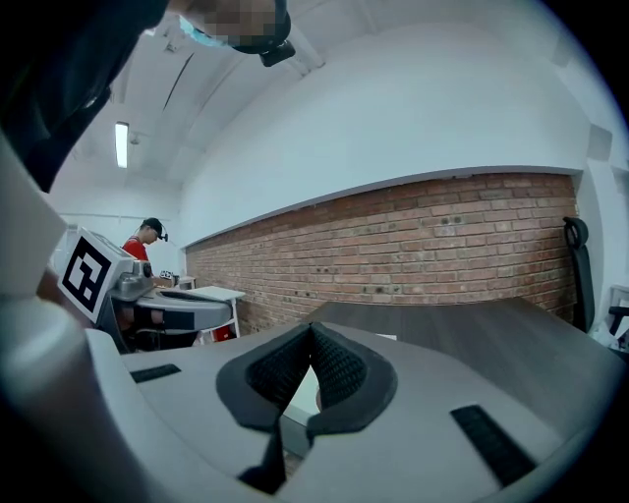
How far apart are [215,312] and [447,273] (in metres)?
0.936

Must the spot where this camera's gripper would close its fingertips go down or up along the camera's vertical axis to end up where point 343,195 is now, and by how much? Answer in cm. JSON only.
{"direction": "up", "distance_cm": 36.9}

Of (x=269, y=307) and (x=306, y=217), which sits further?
(x=269, y=307)

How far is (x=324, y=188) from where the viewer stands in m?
0.848

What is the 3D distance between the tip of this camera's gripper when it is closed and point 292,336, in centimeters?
2.3

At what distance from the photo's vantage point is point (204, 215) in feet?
6.202

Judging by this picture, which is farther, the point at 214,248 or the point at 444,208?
the point at 214,248

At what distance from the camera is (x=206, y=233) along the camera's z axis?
1.817 m

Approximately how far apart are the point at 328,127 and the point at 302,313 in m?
1.356

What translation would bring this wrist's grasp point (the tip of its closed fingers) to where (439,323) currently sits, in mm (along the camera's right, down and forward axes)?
(528, 259, 351)

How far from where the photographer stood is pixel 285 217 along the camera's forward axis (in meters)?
1.188

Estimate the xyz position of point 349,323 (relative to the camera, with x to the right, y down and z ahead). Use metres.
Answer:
(0.168, 0.346, 0.622)

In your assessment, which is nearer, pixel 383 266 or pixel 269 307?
pixel 383 266

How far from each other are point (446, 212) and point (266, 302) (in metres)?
1.494

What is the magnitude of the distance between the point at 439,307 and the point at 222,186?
2.281 meters

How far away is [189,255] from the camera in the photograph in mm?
2780

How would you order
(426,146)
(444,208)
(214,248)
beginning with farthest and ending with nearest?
(214,248) → (444,208) → (426,146)

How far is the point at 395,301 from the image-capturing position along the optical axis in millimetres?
749

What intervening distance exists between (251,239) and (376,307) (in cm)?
126.2

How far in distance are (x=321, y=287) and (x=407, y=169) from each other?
865mm

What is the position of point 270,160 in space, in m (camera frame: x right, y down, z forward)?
(-0.348, -0.729, 1.116)

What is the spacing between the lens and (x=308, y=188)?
2.996 ft

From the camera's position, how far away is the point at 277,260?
1233mm

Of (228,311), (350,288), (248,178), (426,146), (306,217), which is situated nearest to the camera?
(228,311)

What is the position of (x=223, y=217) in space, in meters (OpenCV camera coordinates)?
(-1.011, -0.343, 1.529)

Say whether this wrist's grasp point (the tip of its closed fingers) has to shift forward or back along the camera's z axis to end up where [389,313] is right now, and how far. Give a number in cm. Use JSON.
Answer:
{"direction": "forward", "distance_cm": 54.7}

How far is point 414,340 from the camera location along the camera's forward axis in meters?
0.407
